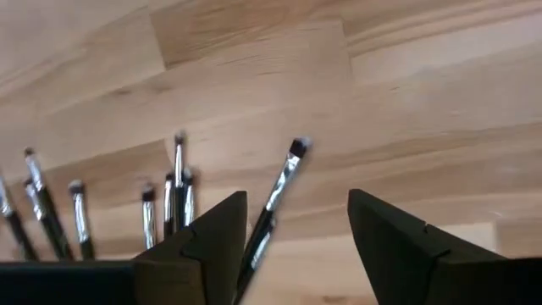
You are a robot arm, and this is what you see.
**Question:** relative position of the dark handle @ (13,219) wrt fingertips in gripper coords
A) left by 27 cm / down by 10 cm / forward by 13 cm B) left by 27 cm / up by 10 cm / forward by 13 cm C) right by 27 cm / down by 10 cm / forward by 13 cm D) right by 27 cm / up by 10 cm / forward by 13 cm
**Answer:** A

